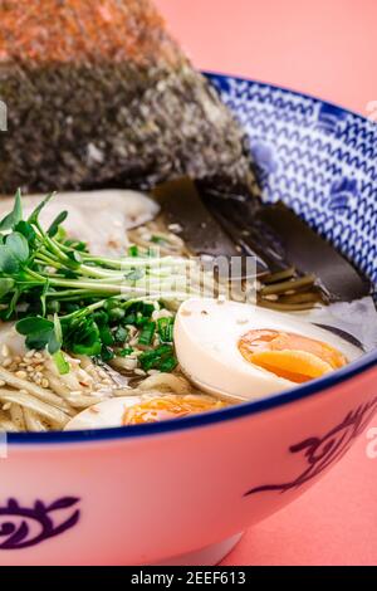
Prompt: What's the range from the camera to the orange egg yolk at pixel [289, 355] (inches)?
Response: 16.0 inches

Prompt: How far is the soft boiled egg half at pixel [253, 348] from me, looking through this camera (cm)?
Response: 41.2 centimeters

